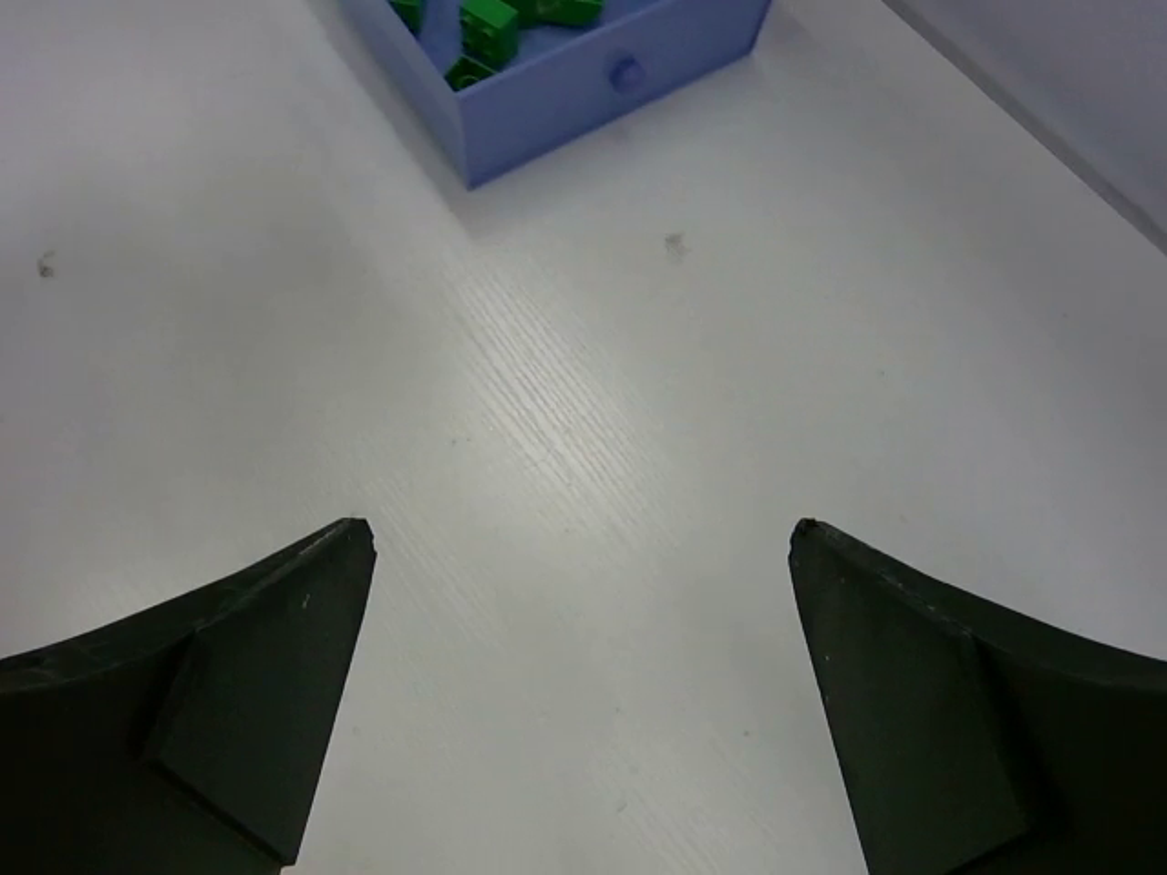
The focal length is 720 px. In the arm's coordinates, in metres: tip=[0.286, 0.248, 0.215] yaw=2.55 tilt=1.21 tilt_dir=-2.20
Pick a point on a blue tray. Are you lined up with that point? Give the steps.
Blue tray: at (573, 81)
Spot straight below the gripper: (546, 632)
Offset right in the picture ≈ 0.009 m
Offset up in the picture ≈ 0.294 m
Picture right, in the arm's axes = (cos(yaw), sin(yaw)) = (cos(2.55), sin(2.55)) = (-0.830, 0.558)
Picture up, in the arm's axes = (-sin(yaw), cos(yaw)) = (-0.558, -0.830)
Move = offset right × picture right + offset up × picture up = 0.009 × (-0.830, 0.558) + 0.294 × (-0.558, -0.830) = (-0.172, -0.239) m
Goal = tip + move = (0.286, 0.248) + (-0.172, -0.239) = (0.114, 0.009) m
Length of the move = √((-0.172)² + (-0.239)²) = 0.294 m
Lined up (within 0.02 m)? 0.294 ≥ 0.02, so no
